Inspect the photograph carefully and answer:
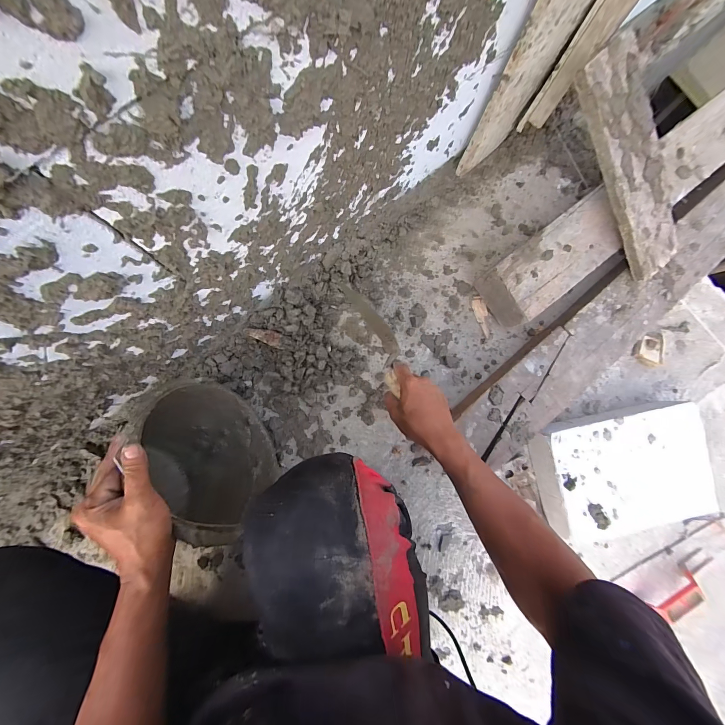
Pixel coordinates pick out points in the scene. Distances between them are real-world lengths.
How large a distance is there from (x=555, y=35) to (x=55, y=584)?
91.7 cm

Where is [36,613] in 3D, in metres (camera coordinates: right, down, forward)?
(-0.309, 0.238, 0.302)

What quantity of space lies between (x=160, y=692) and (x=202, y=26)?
1.782 feet

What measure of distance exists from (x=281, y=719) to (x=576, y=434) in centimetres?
59.7

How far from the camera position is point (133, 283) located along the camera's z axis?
0.331 meters

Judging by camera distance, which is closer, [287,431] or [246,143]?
[246,143]

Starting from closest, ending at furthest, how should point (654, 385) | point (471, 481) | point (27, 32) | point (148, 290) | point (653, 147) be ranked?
1. point (27, 32)
2. point (148, 290)
3. point (471, 481)
4. point (653, 147)
5. point (654, 385)

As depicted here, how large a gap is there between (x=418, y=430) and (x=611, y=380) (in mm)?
536

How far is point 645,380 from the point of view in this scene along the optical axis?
0.707 metres

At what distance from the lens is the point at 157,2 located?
17.1 centimetres

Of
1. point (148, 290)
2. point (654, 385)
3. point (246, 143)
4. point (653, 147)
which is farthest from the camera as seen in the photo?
point (654, 385)

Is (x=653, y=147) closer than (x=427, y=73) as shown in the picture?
No

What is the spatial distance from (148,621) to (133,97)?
1.447 feet

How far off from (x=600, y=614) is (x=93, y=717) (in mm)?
430

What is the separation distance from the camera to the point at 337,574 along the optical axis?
21.7 cm

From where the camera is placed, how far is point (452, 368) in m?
0.662

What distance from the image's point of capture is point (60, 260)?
0.253 metres

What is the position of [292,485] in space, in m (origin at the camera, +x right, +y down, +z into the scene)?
(-0.054, 0.095, 0.246)

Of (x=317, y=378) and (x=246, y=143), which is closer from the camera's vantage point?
(x=246, y=143)

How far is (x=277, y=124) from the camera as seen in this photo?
0.293 meters

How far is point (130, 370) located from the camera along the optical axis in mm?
461

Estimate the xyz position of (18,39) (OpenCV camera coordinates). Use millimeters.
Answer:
(-162, -152, 149)

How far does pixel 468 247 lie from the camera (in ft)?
2.295
